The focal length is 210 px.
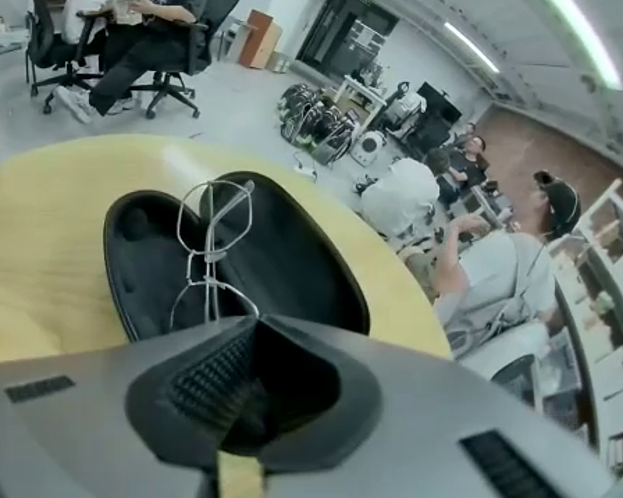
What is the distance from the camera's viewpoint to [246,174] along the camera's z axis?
15.5cm

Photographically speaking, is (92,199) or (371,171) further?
(371,171)

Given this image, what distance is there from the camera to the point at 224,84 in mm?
1882

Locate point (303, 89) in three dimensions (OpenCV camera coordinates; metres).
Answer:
(-0.002, -1.784, 1.979)

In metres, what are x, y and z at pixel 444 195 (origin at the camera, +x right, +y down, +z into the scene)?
(1.704, -0.607, 2.510)

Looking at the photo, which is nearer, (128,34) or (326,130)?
(128,34)

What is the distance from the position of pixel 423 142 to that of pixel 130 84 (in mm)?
4192

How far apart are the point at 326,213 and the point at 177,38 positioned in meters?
1.417

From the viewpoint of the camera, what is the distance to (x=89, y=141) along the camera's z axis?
4.24 inches

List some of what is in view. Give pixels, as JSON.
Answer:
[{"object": "glasses", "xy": [209, 258]}]

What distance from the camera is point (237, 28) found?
6.661 ft

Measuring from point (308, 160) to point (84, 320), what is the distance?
199.1cm

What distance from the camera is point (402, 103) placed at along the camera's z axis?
324.4cm

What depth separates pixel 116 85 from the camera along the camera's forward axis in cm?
56.0

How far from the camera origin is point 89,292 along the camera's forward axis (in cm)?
8.0

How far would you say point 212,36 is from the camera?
85.0 centimetres

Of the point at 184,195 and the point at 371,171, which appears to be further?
the point at 371,171

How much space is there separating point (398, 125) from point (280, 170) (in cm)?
429.5
